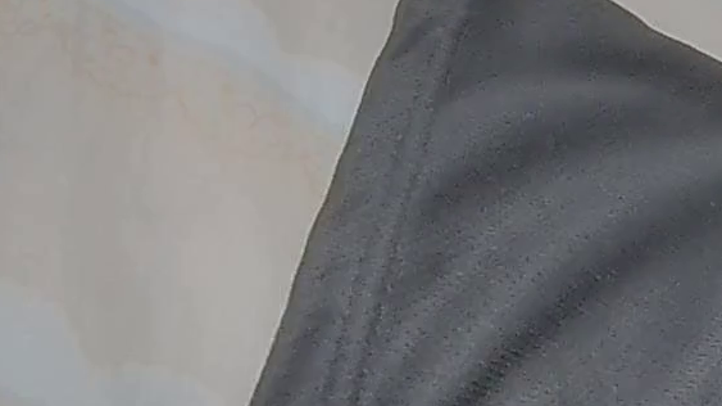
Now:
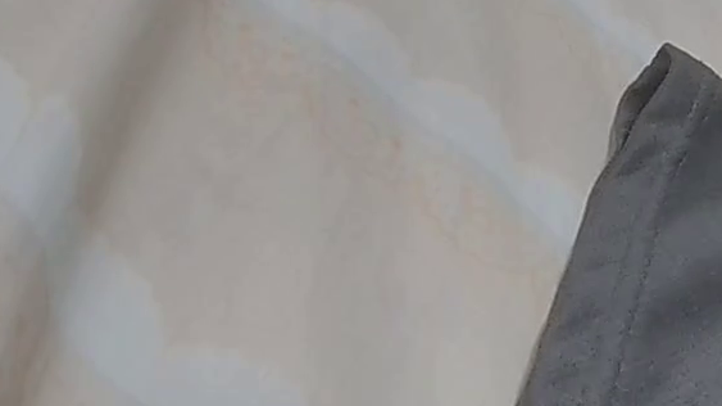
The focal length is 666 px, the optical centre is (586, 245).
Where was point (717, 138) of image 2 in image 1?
[504, 3]
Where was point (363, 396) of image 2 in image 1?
[126, 305]
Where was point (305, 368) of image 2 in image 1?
[68, 287]
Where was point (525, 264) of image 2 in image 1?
[292, 154]
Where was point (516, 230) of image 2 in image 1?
[283, 123]
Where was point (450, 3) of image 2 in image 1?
out of view
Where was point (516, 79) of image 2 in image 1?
out of view
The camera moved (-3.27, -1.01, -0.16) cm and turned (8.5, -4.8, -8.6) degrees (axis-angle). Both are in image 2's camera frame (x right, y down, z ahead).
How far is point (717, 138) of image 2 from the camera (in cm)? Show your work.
Match in image 1: (504, 3)
Lens distortion: too large to triangulate
Estimated depth ≈ 17.3 cm
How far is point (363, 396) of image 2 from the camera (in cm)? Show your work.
Match in image 1: (126, 305)
Lens distortion: too large to triangulate
Estimated depth ≈ 9.9 cm
